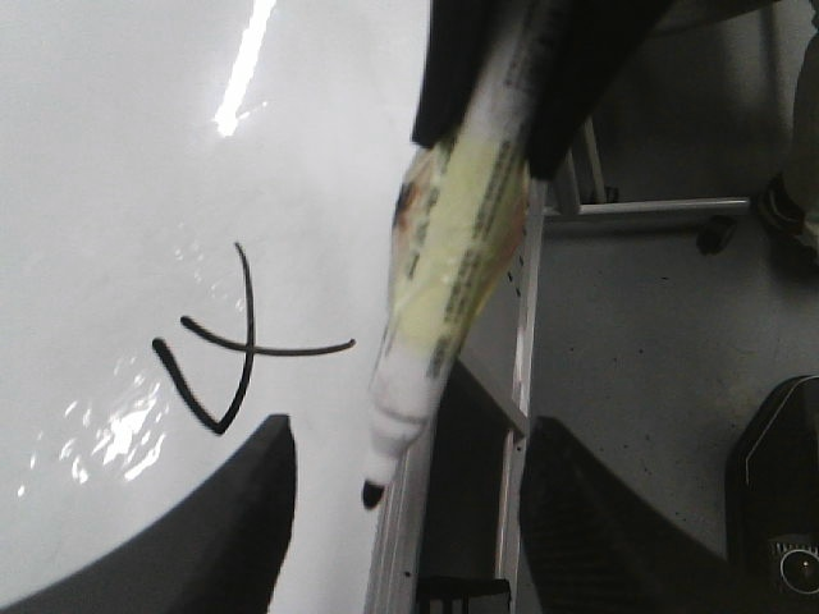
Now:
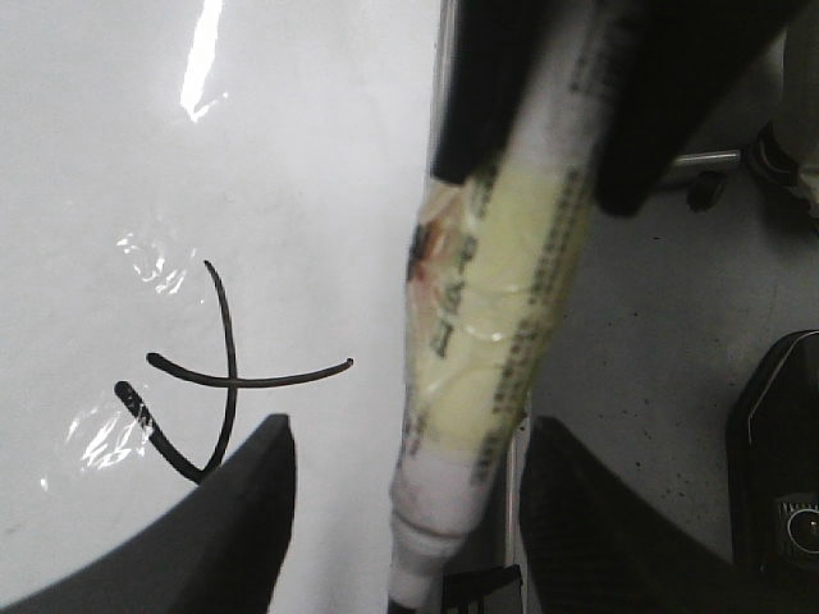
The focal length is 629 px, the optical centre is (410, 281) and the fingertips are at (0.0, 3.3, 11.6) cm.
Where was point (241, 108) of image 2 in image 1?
[277, 115]
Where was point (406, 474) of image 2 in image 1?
[380, 371]
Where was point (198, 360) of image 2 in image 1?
[223, 326]
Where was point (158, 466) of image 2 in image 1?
[182, 413]
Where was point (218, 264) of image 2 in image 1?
[246, 246]
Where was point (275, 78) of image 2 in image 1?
[307, 92]
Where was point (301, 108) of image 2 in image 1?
[328, 119]
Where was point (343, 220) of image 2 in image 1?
[356, 218]
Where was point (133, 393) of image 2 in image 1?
[166, 349]
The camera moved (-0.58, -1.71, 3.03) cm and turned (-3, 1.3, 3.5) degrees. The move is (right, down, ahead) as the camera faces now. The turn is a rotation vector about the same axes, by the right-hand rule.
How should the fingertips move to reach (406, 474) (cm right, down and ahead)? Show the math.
Match in image 1: (380, 371)
Lens distortion: small
With the camera's turn undone = (380, 371) rotated by (3, -1.3, -3.5) degrees = (370, 340)
Parallax in y = 340 - 474 = -134 px
Pixels from centre = 340 - 281 = 59 px
Depth = (focal length · move down - pixels from centre · move ahead) / parallax = (629 · (-1.71) - 59 · 3.03) / (-134) = (-1075.59 - 178.77) / (-134) = -1254.36 / (-134) = 9.4 cm
Right of the camera = (x - centre x) · depth / focal length = (406 - 410) · 9.4 / 629 = -0.1 cm
Down from the camera = (y - centre y) · depth / focal length = (474 - 281) · 9.4 / 629 = 2.9 cm
Offset = (right, down, depth) - fingertips = (-0.1, 2.9, 9.4) - (0.0, 3.3, 11.6) = (-0.1, -0.4, -2.2) cm
Between the fingers? maybe
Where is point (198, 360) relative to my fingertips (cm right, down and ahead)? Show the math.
Match in image 1: (223, 326)
Lens distortion: small
With the camera's turn undone = (223, 326) rotated by (3, -1.3, -3.5) degrees = (210, 305)
Parallax in y = 305 - 360 = -55 px
Pixels from centre = 305 - 281 = 24 px
Depth = (focal length · move down - pixels from centre · move ahead) / parallax = (629 · (-1.71) - 24 · 3.03) / (-55) = (-1075.59 - 72.72) / (-55) = -1148.31 / (-55) = 20.9 cm
Right of the camera = (x - centre x) · depth / focal length = (198 - 410) · 20.9 / 629 = -7.0 cm
Down from the camera = (y - centre y) · depth / focal length = (360 - 281) · 20.9 / 629 = 2.6 cm
Offset = (right, down, depth) - fingertips = (-7.0, 2.6, 20.9) - (0.0, 3.3, 11.6) = (-7.0, -0.7, 9.3) cm
Between the fingers? no
